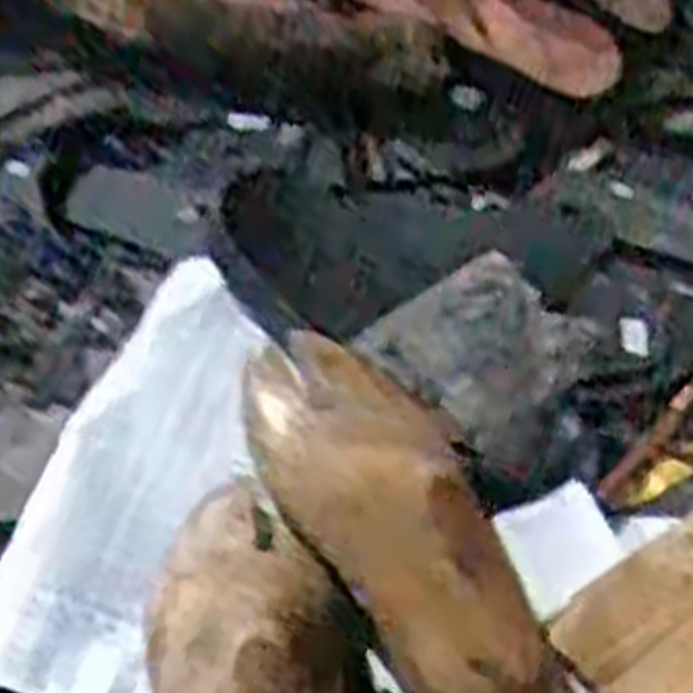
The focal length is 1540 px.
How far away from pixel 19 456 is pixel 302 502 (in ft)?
0.474

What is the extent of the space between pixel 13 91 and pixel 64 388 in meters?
0.234

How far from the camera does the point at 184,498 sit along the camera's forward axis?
674mm

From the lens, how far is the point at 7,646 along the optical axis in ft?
2.010

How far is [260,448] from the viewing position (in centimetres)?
67.6

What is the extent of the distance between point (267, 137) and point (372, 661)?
0.399 metres

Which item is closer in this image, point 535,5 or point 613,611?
point 613,611

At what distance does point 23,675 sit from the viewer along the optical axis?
1.998ft

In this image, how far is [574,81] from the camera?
37.99 inches

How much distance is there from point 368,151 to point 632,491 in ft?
0.924

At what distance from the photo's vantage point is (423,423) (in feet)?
2.197

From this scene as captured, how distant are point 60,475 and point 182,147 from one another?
29.5 cm

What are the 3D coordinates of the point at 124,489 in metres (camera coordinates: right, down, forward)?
(-0.096, 0.063, 0.673)

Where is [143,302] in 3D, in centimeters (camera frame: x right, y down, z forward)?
(-10.3, -2.2, 79.4)

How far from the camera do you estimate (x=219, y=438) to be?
0.691 meters

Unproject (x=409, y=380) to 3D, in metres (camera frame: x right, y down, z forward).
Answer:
(0.028, 0.015, 0.688)

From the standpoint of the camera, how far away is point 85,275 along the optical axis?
811 mm

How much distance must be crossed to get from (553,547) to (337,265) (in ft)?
1.077

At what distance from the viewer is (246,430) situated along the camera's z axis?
690 millimetres
